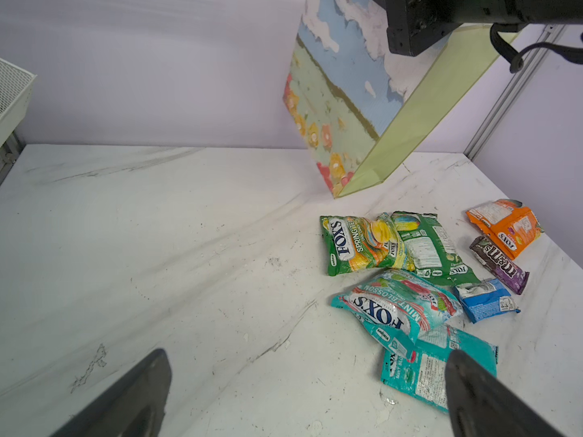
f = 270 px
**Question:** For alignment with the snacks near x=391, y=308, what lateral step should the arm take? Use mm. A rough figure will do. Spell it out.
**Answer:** one hundred seventeen millimetres right

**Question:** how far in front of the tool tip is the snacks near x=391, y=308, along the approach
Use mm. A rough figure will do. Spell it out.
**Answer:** two hundred nineteen millimetres

